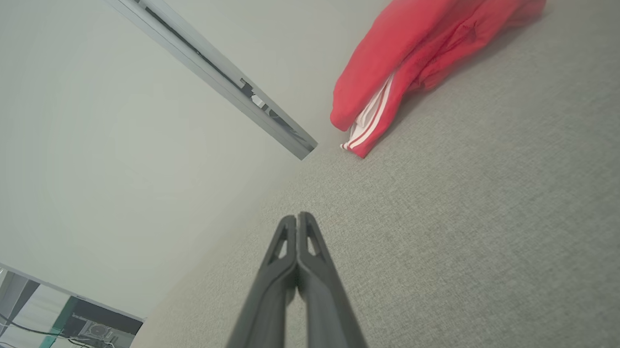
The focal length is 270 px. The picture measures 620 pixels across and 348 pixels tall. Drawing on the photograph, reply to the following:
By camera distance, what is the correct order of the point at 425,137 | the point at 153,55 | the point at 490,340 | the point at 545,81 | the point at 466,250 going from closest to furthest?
the point at 490,340
the point at 466,250
the point at 545,81
the point at 425,137
the point at 153,55

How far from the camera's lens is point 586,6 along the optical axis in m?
0.223

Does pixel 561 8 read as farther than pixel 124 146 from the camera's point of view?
No

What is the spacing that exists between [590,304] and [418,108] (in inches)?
8.74

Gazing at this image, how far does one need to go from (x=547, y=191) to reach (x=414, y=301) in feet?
0.333

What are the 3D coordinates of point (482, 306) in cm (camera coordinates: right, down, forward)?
(9.6, 7.4, 14.9)

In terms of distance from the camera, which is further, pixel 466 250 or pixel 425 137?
pixel 425 137

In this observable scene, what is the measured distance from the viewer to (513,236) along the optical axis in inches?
6.32

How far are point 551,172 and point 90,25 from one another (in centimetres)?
82.0

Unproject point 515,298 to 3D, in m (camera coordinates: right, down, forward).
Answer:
(0.108, 0.065, 0.141)

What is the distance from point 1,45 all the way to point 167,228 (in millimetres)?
594

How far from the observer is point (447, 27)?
27.8cm

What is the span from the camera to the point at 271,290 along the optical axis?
0.072 meters

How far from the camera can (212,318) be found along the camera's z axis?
1.161 feet

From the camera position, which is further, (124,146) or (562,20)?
(124,146)

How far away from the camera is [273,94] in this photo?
27.51 inches

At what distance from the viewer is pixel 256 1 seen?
60.6 cm

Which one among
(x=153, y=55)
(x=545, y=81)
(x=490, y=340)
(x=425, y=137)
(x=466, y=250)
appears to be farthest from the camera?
(x=153, y=55)

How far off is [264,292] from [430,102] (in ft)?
0.919

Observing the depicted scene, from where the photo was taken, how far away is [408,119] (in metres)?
0.301

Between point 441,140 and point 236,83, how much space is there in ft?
1.834

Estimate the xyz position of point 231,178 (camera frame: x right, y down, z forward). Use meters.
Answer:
(-0.229, 0.014, 0.785)

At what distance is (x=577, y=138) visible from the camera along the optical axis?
16.8 centimetres
